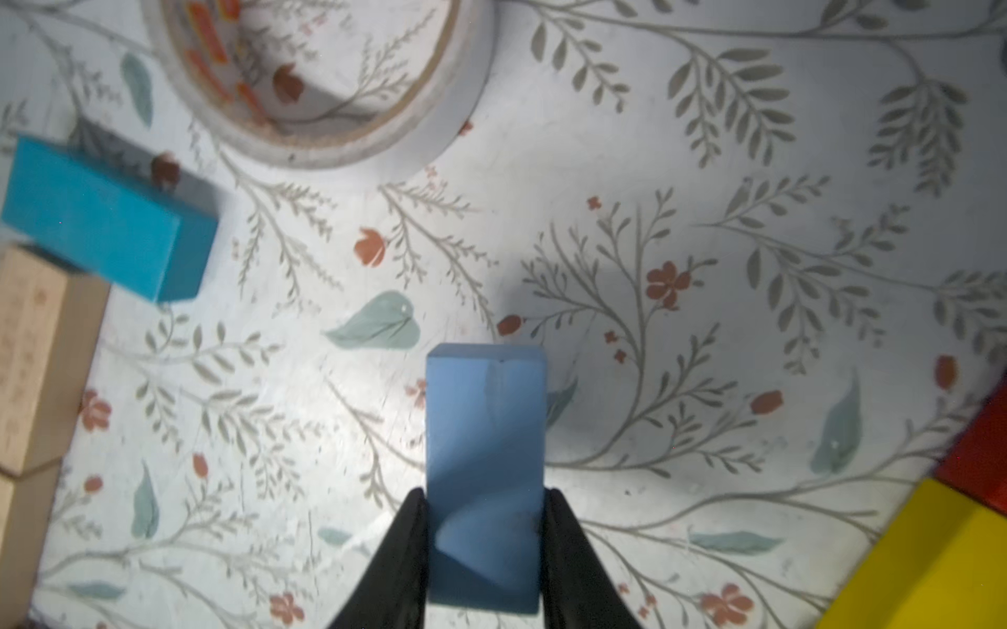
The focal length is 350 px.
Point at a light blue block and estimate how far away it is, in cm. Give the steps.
Position in the image: (484, 381)
Edges: (427, 478), (543, 478)
Size in pixels = 543 - 427 = 116 px
Physical size ≈ 2.6 cm
Depth = focal length × physical size / size in pixels = 350 × 2.6 / 116 = 7.8 cm
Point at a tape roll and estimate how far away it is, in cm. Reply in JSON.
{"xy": [312, 93], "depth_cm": 11.6}
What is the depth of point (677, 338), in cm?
11.4
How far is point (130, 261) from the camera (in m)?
0.11
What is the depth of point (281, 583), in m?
0.14
